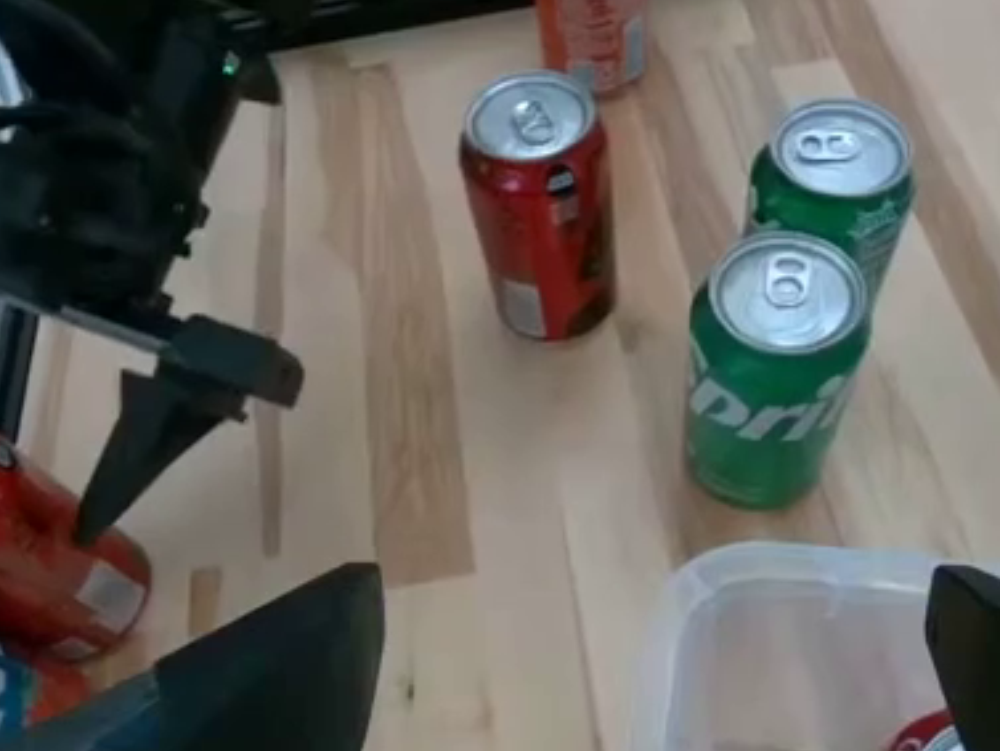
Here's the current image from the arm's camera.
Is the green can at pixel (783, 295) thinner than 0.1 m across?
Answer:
Yes.
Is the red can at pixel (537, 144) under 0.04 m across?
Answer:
No.
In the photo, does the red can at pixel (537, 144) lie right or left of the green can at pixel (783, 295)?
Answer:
Left.
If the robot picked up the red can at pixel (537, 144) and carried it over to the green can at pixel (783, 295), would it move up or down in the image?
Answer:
Down.
